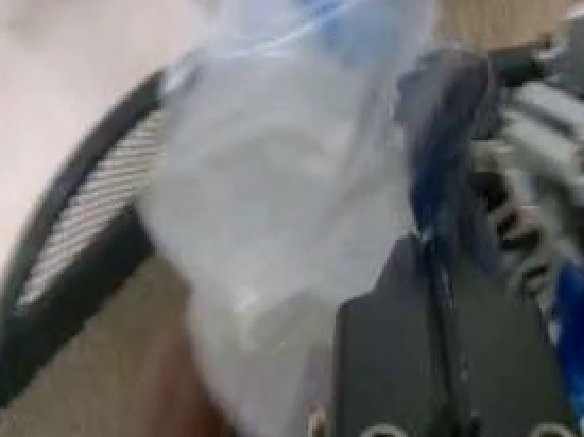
1. If I'm looking through this camera, how far away is the spot at pixel (527, 109)? Answer in a sentence.
Seen from the camera, the spot at pixel (527, 109) lies at a depth of 19.1 cm.
2. Is the spot at pixel (582, 75) further away from the camera than the spot at pixel (102, 344)?
No.
3. Estimate depth: the spot at pixel (41, 102). Answer in a sentence.
The camera depth at the spot at pixel (41, 102) is 47.3 cm.
